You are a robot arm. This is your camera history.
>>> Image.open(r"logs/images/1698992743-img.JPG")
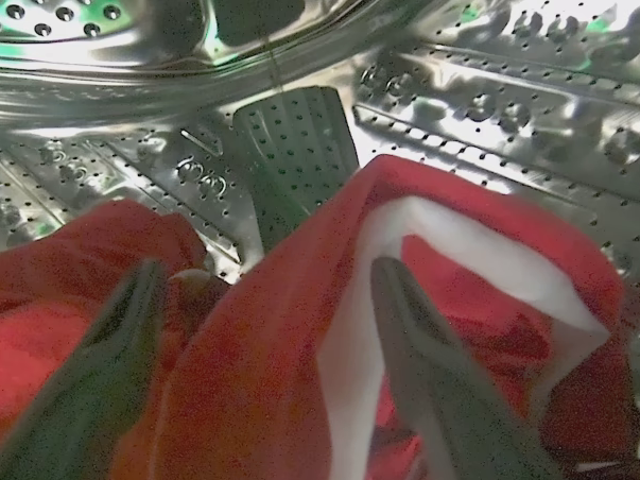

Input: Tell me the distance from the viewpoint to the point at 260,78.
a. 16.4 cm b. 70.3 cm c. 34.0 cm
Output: c
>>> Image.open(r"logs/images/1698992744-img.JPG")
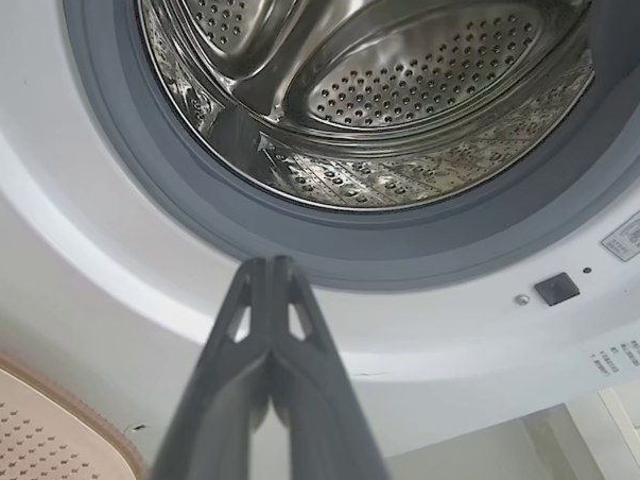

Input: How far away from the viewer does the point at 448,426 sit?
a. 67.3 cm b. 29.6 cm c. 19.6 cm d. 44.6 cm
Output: d
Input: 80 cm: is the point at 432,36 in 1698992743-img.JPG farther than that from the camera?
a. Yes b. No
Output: b
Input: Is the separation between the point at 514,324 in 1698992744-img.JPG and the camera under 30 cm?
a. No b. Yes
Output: a
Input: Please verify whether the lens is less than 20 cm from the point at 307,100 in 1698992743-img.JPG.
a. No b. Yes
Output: a
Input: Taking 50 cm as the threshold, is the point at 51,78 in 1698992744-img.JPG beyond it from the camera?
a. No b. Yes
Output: a
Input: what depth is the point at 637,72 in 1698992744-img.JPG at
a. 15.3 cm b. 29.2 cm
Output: b
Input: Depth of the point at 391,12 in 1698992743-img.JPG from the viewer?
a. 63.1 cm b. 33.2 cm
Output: b
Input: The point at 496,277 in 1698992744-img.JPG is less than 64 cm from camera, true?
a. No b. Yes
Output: b
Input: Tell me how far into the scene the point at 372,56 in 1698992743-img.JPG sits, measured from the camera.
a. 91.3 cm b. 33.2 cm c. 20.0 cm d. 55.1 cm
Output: b
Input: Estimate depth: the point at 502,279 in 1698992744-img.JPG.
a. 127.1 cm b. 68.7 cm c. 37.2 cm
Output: c
